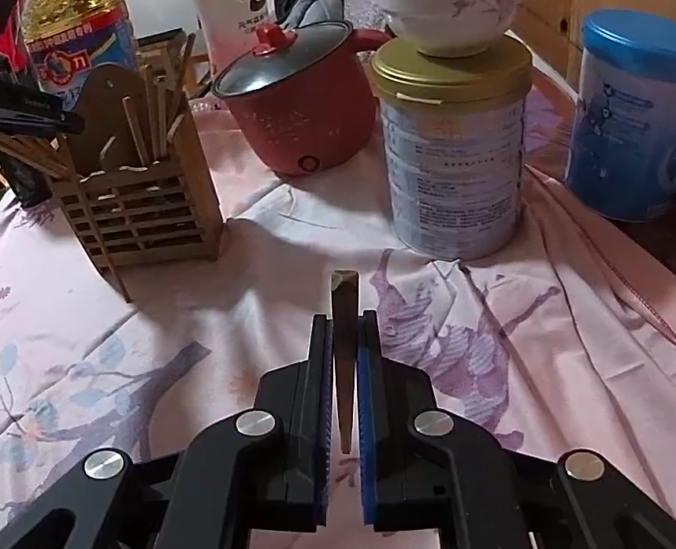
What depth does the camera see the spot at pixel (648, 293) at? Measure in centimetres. 33.9 cm
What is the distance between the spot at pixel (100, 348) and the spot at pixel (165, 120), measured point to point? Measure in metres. 0.216 m
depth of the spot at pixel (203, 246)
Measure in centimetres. 46.4 cm
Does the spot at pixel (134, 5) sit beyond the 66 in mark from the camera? yes
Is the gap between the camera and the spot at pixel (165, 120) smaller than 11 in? no
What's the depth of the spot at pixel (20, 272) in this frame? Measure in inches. 19.8 in
